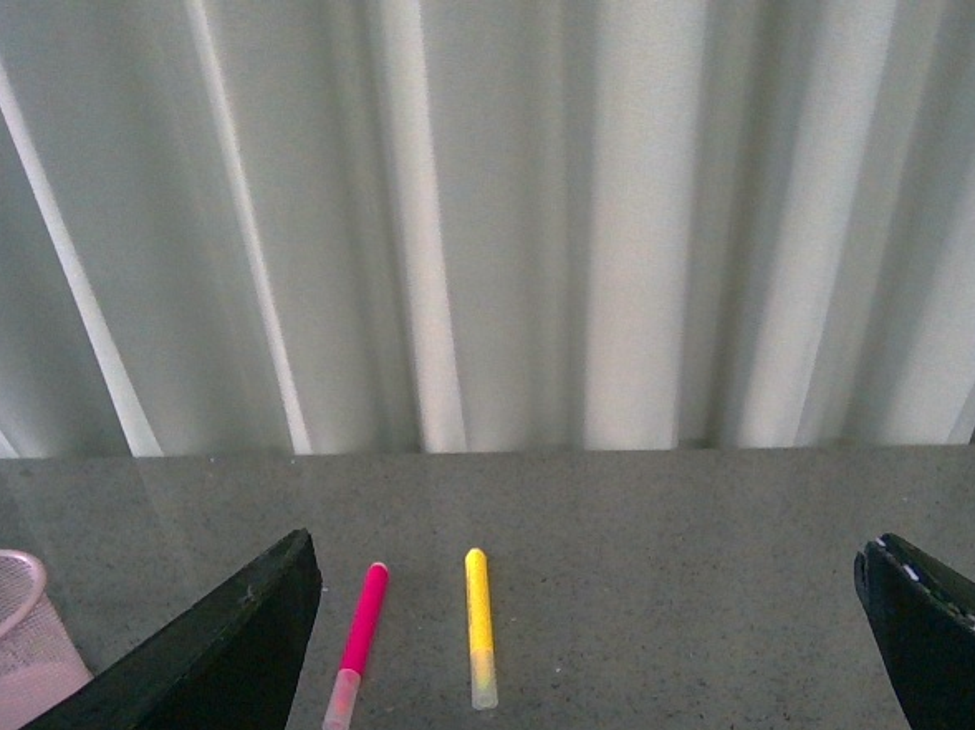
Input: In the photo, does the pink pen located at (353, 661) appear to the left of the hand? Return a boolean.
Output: True
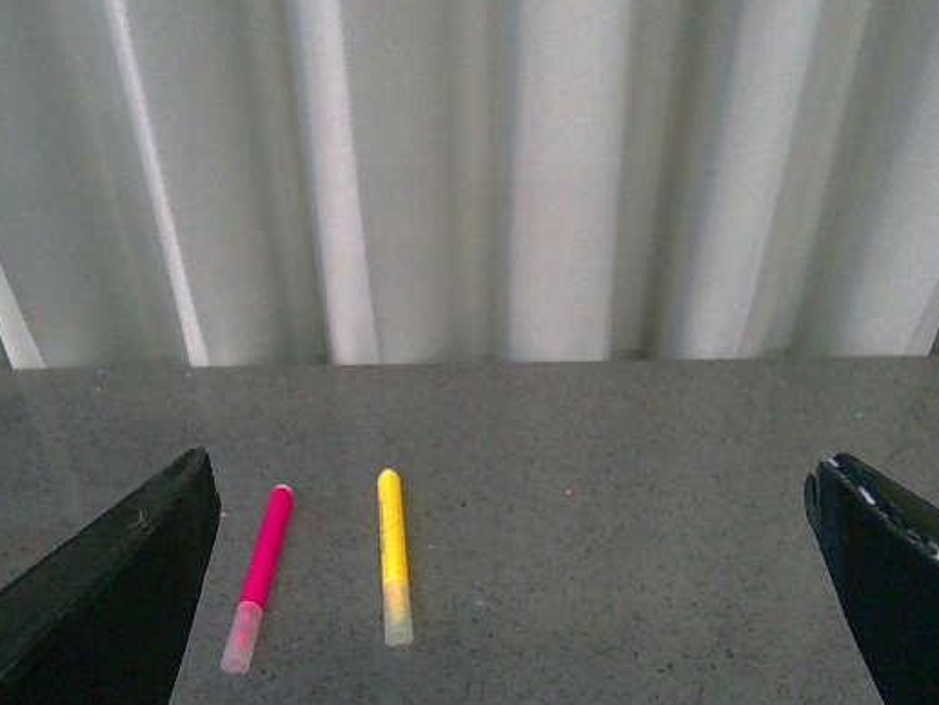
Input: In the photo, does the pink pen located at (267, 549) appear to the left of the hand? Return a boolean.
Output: True
